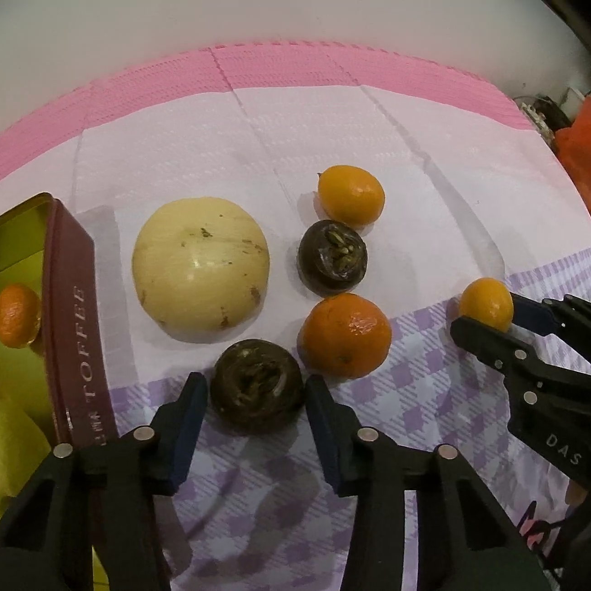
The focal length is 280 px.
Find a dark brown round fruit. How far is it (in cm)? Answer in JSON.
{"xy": [257, 386], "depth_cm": 11.1}
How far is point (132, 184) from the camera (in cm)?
17.4
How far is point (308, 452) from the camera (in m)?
0.124
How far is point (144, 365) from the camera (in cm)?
13.6
